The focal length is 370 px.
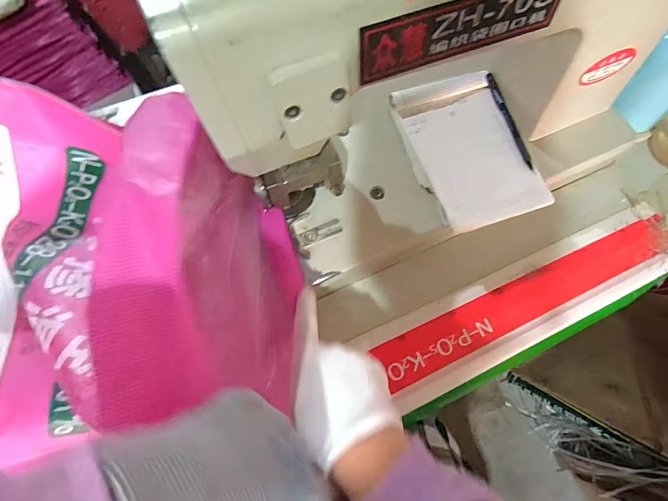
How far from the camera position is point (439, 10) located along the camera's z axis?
236mm

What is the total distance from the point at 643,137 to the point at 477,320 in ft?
1.206

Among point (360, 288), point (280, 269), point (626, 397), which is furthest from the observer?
point (626, 397)

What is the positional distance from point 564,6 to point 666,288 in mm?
904

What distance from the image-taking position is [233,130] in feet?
0.871

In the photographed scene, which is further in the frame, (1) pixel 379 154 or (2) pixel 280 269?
(1) pixel 379 154

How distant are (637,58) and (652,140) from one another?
170 millimetres

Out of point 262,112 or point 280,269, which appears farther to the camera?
point 280,269

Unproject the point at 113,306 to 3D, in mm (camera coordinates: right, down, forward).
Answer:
(-139, 36, 257)

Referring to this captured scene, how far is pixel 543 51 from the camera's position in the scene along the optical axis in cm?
40.1

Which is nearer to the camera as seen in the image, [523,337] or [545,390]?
[523,337]

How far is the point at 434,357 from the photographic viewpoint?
400 mm

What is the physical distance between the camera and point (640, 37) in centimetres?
34.3

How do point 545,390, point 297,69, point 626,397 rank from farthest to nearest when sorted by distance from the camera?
point 545,390
point 626,397
point 297,69

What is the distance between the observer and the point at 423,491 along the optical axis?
22.6cm

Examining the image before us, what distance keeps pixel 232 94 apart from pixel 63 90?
1186 mm

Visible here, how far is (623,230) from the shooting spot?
17.03 inches

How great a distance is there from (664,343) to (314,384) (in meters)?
0.856

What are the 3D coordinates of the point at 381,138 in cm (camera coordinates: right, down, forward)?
(5.9, -13.4, 44.7)

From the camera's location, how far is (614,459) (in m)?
0.732

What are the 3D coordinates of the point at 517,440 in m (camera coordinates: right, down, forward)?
(0.483, 0.498, 0.935)

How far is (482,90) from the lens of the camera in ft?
1.486

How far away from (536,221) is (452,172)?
130 millimetres
